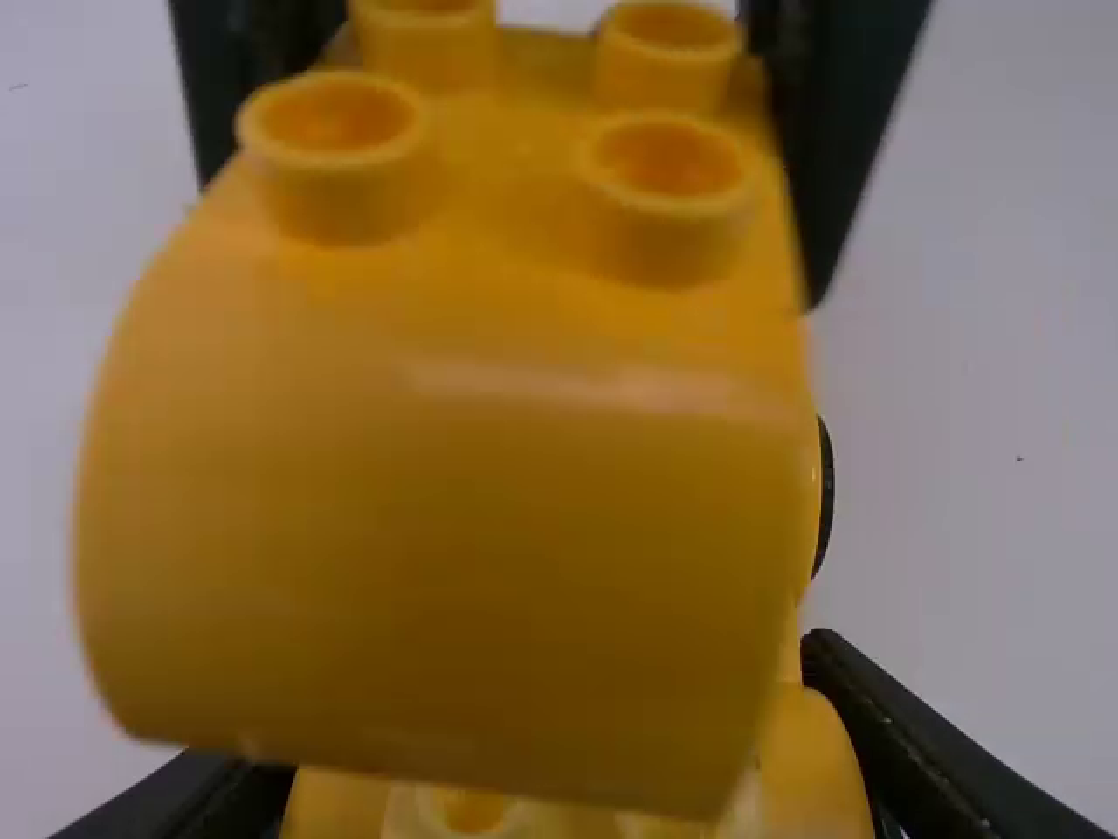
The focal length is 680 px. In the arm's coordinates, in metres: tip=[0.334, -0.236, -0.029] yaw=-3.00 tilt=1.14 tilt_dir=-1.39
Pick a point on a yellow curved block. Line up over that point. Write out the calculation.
Yellow curved block: pixel (514, 423)
Going straight down, the gripper lands at: (577, 673)
Error right in the image ~ 0.002 m
Error up in the image ~ -0.013 m, after correcting for the viewing angle (in raw pixels, the point is above the landing spot)
Image right, in the arm's axes = (cos(yaw), sin(yaw)) = (cos(-3.00), sin(-3.00)) = (-0.990, -0.141)
Image up, in the arm's axes = (-sin(yaw), cos(yaw)) = (0.141, -0.990)
Move = error right * image right + error up * image up = 0.002 * (-0.990, -0.141) + (-0.013) * (0.141, -0.990) = (-0.004, 0.013) m
New position = tip + move = (0.334, -0.236) + (-0.004, 0.013) = (0.330, -0.223) m
Distance to move = sqrt((-0.004)**2 + 0.013**2) = 0.014 m
Lined up before the move (within 0.02 m)? 0.014 < 0.02, so yes
